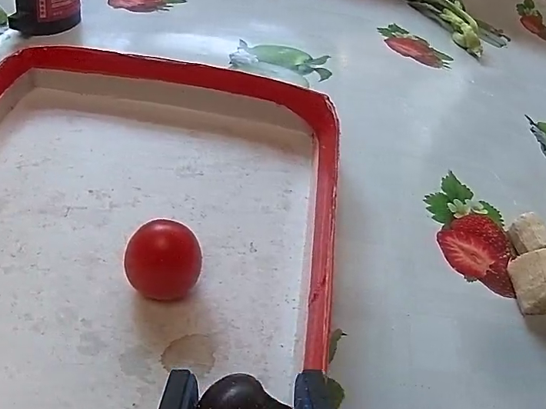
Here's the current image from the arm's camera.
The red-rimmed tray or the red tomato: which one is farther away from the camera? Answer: The red-rimmed tray
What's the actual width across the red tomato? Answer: 1.2 inches
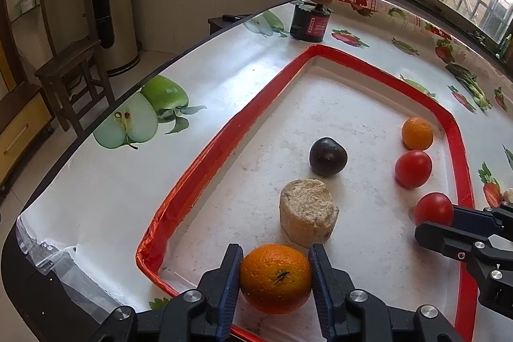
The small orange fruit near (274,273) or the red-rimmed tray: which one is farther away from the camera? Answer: The red-rimmed tray
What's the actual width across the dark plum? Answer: 1.1 inches
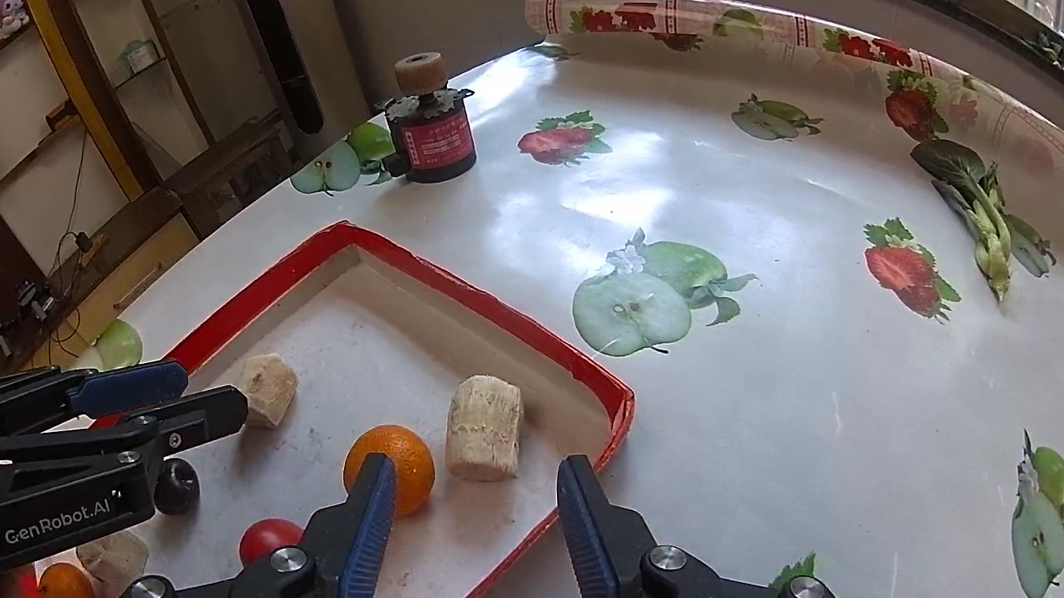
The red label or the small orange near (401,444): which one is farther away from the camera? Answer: The red label
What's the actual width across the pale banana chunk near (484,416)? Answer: 1.0 inches
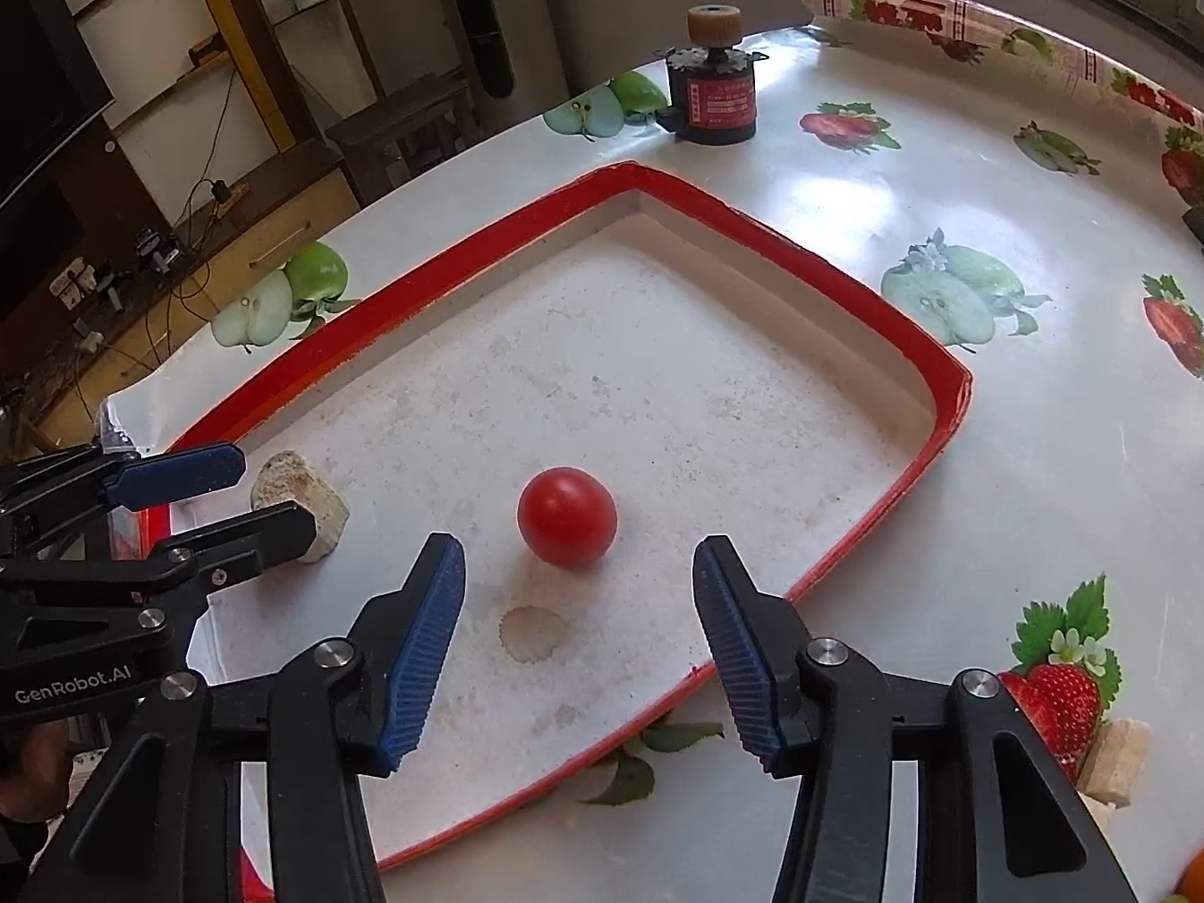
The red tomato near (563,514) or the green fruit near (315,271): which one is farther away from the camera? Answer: The green fruit
